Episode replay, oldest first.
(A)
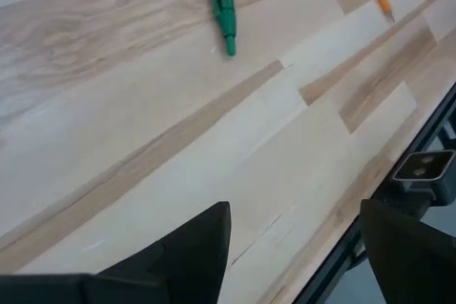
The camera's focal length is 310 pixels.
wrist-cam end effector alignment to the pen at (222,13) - 4.0 centimeters to the left, 7.8 centimeters up.
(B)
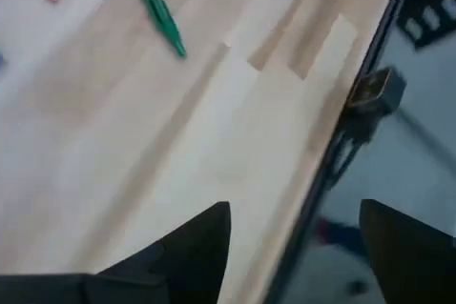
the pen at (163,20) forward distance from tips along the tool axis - 18.1 centimeters.
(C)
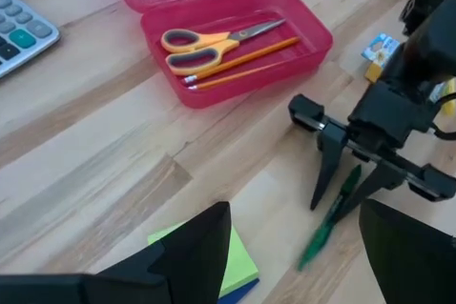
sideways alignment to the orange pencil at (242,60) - 4.1 centimeters to the left.
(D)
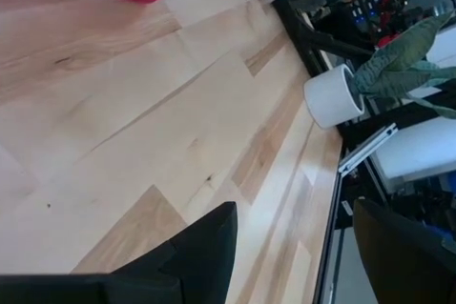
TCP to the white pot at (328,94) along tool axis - 43.5 centimeters.
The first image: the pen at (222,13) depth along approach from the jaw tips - 13.5 centimeters.
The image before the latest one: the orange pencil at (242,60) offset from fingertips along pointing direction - 32.9 centimeters.
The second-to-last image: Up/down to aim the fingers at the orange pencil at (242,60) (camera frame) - Up.
